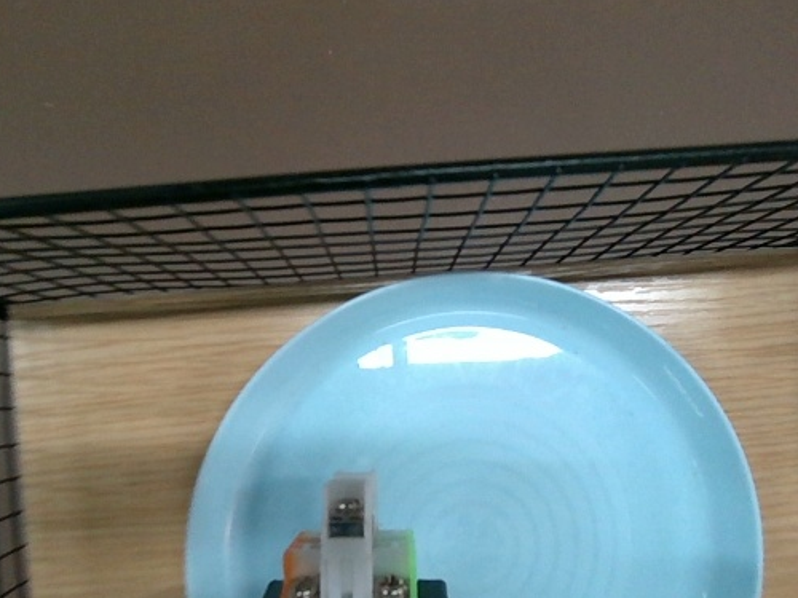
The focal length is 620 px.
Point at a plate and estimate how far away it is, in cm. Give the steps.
Location: (559, 460)
Endpoints: (218, 433), (760, 533)
Size in pixels = sqrt((760 - 218)^2 + (533 - 433)^2) = 551 px
Physical size: about 18.4 cm
Depth = focal length * physical size / size in pixels = 620 * 18.4 / 551 = 20.7 cm
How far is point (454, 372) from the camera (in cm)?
21.3
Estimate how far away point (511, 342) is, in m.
0.214
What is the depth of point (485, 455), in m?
0.214
